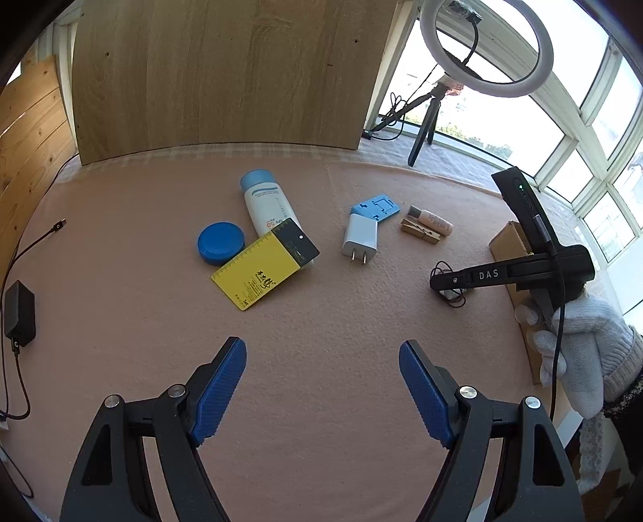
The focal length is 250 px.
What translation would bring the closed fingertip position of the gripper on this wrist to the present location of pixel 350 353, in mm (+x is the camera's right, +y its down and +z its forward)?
(25, 39, 88)

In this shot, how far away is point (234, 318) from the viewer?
0.213m

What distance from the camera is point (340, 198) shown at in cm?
33.1

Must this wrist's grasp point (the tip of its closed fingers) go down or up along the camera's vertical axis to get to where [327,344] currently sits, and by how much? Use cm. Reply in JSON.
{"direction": "down", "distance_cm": 3.0}

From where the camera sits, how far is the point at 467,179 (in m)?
0.495

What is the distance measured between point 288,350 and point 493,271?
0.187m

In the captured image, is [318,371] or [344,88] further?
[344,88]

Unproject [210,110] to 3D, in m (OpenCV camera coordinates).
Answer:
(-0.182, -0.264, 0.304)

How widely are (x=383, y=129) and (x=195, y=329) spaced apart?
0.572 metres

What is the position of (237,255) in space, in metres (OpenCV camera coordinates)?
(-0.085, -0.019, 0.236)

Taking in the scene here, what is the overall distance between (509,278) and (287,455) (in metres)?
0.227

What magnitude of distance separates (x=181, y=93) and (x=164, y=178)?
148mm

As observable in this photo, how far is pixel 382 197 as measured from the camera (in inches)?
13.61

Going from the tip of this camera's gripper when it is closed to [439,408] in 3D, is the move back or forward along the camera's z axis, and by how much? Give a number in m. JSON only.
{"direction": "back", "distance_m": 0.063}

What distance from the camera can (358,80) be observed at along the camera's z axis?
0.317 metres

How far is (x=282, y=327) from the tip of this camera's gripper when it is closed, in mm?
96

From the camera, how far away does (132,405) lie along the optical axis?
59mm

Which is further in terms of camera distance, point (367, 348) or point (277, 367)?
point (367, 348)

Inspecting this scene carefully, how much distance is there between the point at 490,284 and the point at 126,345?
1.069ft

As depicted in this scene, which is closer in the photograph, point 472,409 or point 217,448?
point 472,409

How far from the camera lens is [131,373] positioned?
0.519 ft

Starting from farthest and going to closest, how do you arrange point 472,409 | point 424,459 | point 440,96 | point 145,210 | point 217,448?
point 440,96 → point 145,210 → point 424,459 → point 217,448 → point 472,409

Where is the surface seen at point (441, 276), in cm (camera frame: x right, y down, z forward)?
(13.4, 0.2, 25.7)

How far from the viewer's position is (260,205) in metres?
0.255

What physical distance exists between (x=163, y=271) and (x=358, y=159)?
0.359 m

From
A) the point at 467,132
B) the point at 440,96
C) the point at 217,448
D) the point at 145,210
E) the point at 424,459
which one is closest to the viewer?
the point at 217,448

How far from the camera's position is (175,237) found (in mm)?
241
